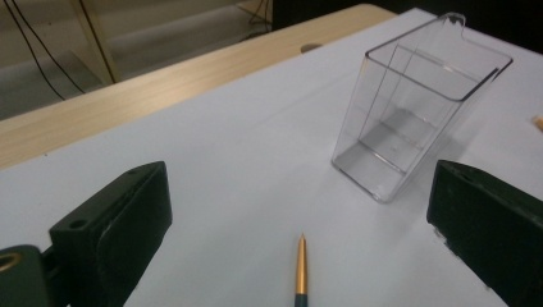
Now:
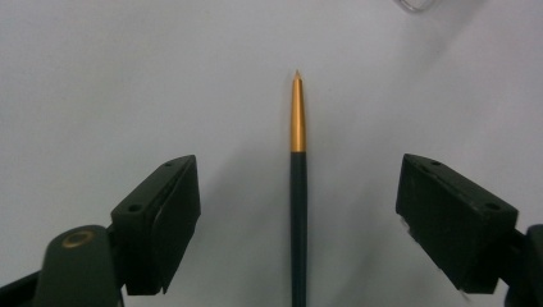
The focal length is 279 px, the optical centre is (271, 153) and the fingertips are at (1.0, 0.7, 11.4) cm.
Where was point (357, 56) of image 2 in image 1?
[346, 228]
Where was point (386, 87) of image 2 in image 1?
[369, 252]
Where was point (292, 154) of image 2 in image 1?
[296, 295]
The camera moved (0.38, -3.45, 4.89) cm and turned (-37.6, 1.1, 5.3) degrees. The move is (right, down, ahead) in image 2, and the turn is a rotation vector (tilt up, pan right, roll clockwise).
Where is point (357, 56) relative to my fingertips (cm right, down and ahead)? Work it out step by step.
Same point in image 1: (346, 228)
Lens distortion: small
Corrected for the turn = (346, 228) rotated by (37.6, -1.1, -5.3) degrees = (342, 30)
Parallax in y = 30 - 56 = -26 px
Pixels from centre = 30 - 153 = -123 px
Depth = (focal length * move down - pixels from centre * move ahead) / parallax = (279 * (-3.45) - (-123) * 4.89) / (-26) = (-962.55 - (-601.47)) / (-26) = -361.08 / (-26) = 13.9 cm
Right of the camera = (x - centre x) * depth / focal length = (357 - 271) * 13.9 / 279 = 4.3 cm
Down from the camera = (y - centre y) * depth / focal length = (56 - 153) * 13.9 / 279 = -4.8 cm
From the fingertips = (right, down, depth) - fingertips = (4.3, -4.8, 13.9) - (1.0, 0.7, 11.4) = (3.3, -5.5, 2.5) cm
Would the fingertips close on that exact spot? no
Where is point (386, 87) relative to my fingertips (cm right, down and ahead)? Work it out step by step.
Same point in image 1: (369, 252)
Lens distortion: small
Corrected for the turn = (369, 252) rotated by (37.6, -1.1, -5.3) degrees = (363, 53)
Parallax in y = 53 - 87 = -34 px
Pixels from centre = 53 - 153 = -100 px
Depth = (focal length * move down - pixels from centre * move ahead) / parallax = (279 * (-3.45) - (-100) * 4.89) / (-34) = (-962.55 - (-489)) / (-34) = -473.55 / (-34) = 13.9 cm
Right of the camera = (x - centre x) * depth / focal length = (386 - 271) * 13.9 / 279 = 5.7 cm
Down from the camera = (y - centre y) * depth / focal length = (87 - 153) * 13.9 / 279 = -3.3 cm
From the fingertips = (right, down, depth) - fingertips = (5.7, -3.3, 13.9) - (1.0, 0.7, 11.4) = (4.7, -4.0, 2.5) cm
Would the fingertips close on that exact spot? no
